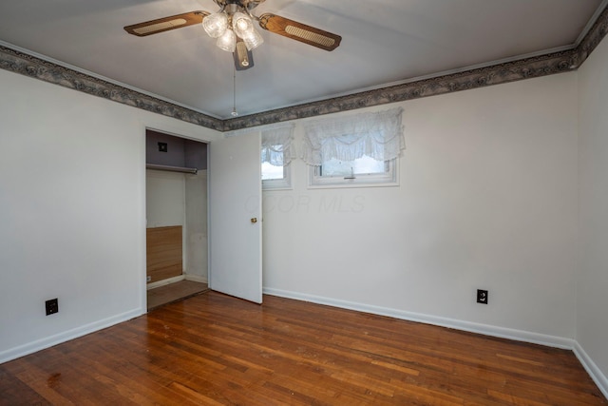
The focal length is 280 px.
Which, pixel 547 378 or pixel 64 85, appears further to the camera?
pixel 64 85

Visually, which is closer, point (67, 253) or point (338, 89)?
point (67, 253)

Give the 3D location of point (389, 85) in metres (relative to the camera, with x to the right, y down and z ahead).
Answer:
(0.80, -1.11, 2.68)

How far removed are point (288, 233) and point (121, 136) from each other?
1924 millimetres

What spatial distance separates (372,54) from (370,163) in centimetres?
101

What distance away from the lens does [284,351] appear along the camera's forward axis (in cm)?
212

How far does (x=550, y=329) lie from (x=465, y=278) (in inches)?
25.4

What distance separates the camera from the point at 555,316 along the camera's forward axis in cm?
214

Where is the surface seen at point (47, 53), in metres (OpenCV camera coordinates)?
(-1.92, -1.12, 2.12)

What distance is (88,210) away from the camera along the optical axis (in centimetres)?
243

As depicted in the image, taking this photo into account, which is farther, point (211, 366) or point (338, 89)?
point (338, 89)

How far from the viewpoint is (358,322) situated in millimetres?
2611

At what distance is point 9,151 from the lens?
2.03 metres

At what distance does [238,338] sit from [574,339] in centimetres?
253

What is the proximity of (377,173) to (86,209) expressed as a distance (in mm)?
2636

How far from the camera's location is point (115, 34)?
1892mm

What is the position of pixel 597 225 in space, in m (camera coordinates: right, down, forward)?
(1.84, 0.14, 1.79)

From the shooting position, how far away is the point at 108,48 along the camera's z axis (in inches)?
81.3

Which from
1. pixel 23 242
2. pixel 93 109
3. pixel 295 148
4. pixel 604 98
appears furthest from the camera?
pixel 295 148

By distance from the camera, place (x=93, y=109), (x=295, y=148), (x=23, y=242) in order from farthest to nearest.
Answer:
(x=295, y=148), (x=93, y=109), (x=23, y=242)

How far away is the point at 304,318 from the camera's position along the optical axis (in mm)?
2725

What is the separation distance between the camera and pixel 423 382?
175 centimetres

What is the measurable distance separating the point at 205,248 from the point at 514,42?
3.88 meters
